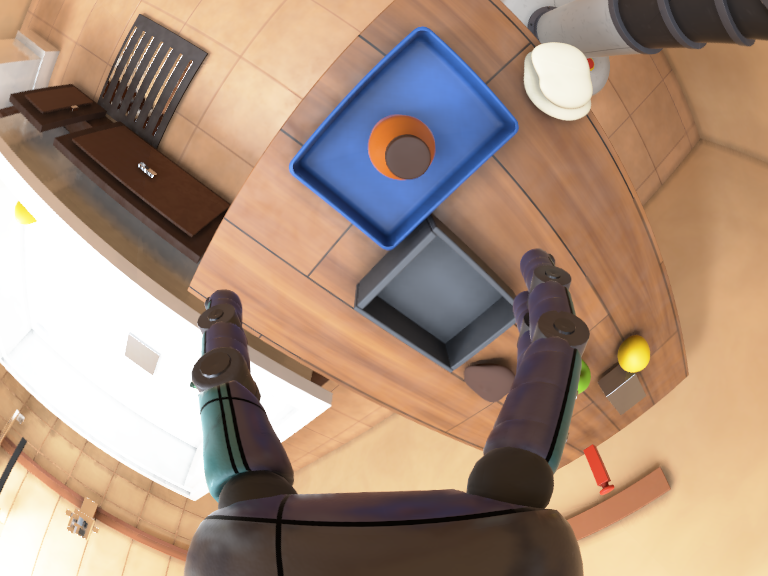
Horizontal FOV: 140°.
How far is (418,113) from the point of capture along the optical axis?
266 mm

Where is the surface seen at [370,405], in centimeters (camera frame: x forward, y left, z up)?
(171.1, 7.7, -67.0)

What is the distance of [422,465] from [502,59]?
153.3cm

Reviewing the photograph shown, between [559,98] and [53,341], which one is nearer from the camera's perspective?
[559,98]

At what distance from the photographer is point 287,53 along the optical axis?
0.803 meters

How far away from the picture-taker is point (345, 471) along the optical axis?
1.747 meters

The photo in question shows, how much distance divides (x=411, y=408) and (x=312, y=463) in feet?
6.735

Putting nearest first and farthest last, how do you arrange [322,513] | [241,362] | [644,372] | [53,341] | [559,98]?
1. [322,513]
2. [241,362]
3. [559,98]
4. [644,372]
5. [53,341]

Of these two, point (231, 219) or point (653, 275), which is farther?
point (653, 275)

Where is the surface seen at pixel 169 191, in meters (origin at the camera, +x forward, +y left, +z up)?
(0.816, 0.689, 0.310)

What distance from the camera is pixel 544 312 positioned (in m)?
0.062

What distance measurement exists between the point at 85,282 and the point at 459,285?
1.668 meters

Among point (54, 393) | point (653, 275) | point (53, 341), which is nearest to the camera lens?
point (653, 275)

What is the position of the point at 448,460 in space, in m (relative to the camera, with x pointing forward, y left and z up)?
(1.237, -0.287, -0.767)

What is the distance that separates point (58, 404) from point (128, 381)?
0.639 m

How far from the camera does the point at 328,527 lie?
1.06 inches

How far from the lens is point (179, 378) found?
53.28 inches

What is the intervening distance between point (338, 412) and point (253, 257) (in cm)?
160.2

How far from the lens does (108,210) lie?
0.739 metres

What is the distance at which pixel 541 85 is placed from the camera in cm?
22.3

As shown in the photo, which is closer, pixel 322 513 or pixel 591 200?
pixel 322 513

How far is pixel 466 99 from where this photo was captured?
25.7cm

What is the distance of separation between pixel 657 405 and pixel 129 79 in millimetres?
2185
